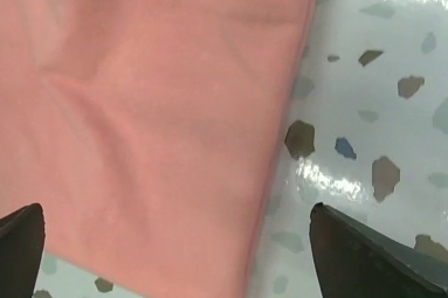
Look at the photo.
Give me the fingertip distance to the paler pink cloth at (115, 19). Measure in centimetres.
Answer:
12.6
